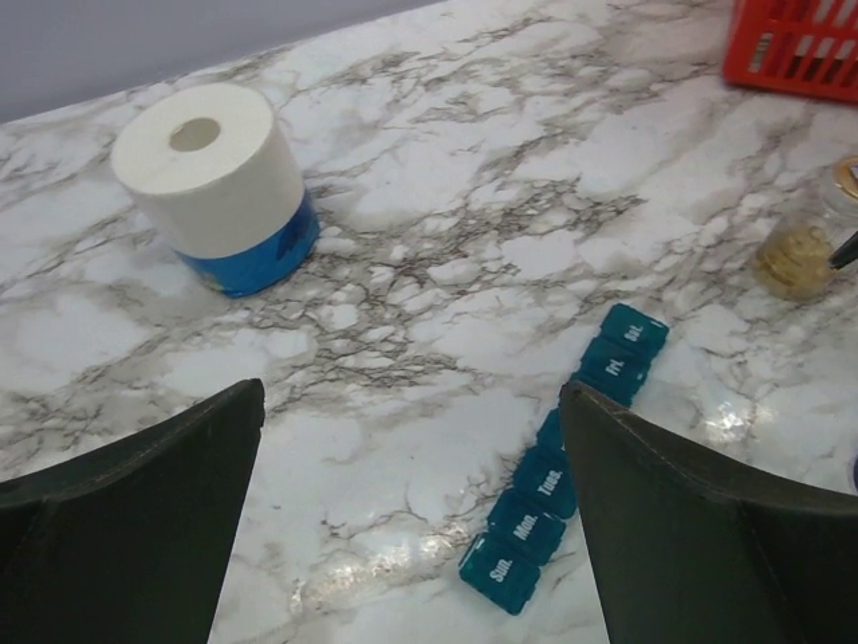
The toilet roll near (204, 161) is located 0.255 m from the end effector's fingertips.
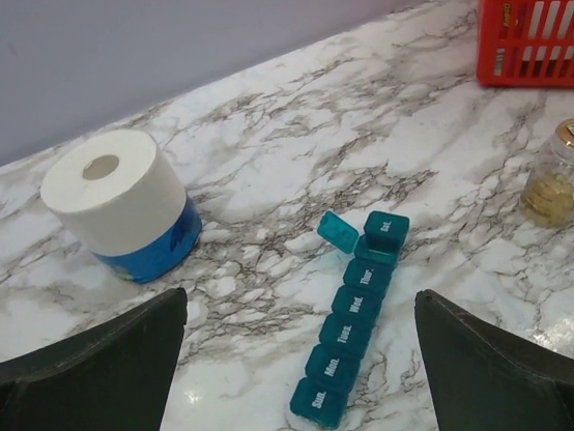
The toilet roll near (114, 192) is located 0.258 m from the end effector's fingertips.
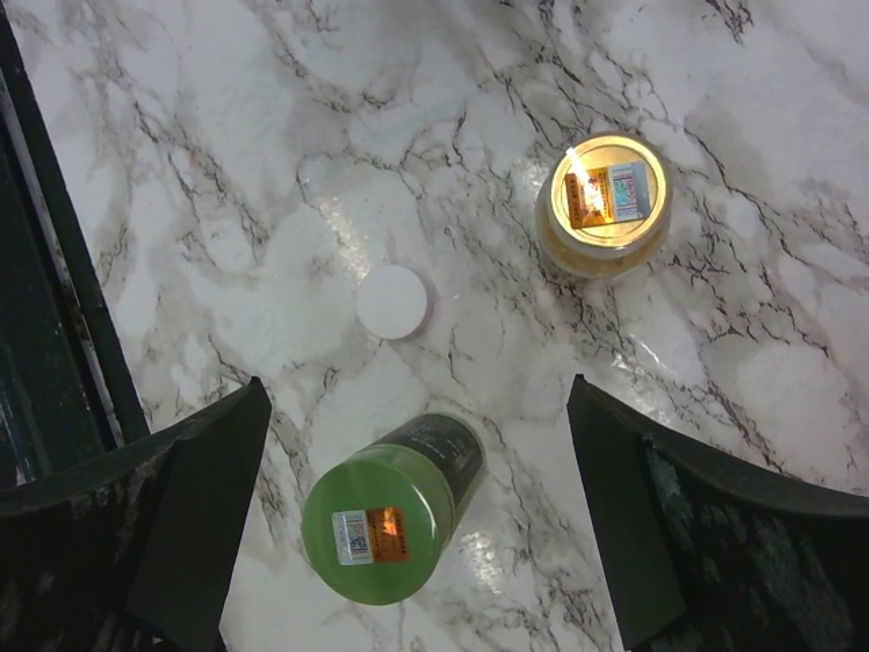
The green bottle near (382, 516) is located 0.052 m from the end effector's fingertips.
